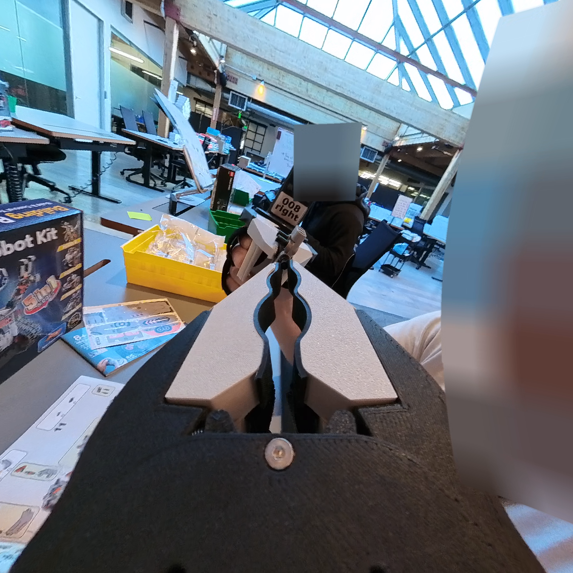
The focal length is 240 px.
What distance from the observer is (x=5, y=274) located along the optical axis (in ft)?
0.947

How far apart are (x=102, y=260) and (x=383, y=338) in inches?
31.56

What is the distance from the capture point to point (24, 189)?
2.231 m

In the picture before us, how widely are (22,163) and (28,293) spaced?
2904 millimetres

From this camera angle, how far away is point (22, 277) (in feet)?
1.025

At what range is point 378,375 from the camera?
0.230 feet

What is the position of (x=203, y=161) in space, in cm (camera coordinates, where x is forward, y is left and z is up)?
(143.1, 49.3, 74.2)

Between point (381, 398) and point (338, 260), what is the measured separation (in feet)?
4.031

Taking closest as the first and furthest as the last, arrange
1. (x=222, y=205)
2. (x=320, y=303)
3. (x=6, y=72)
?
(x=320, y=303) < (x=222, y=205) < (x=6, y=72)

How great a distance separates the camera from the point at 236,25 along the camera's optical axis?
4.869 metres

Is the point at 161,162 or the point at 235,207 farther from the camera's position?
the point at 161,162

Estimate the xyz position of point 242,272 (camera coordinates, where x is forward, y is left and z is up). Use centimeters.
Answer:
(22.1, 4.1, 1.3)

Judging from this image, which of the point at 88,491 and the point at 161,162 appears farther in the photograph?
the point at 161,162

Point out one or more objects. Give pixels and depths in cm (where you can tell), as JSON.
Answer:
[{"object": "booklet", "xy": [124, 334], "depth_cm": 47.2}, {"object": "blue robot kit box", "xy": [34, 272], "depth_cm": 32.6}, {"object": "green bin", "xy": [223, 218]}, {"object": "instruction sheet", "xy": [46, 440], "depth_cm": 29.9}, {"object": "grey table", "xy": [102, 279], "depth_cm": 60.1}]

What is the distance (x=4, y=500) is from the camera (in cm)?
24.6

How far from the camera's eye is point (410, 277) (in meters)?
4.656

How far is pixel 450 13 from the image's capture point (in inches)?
176.52

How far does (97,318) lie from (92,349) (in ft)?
0.290
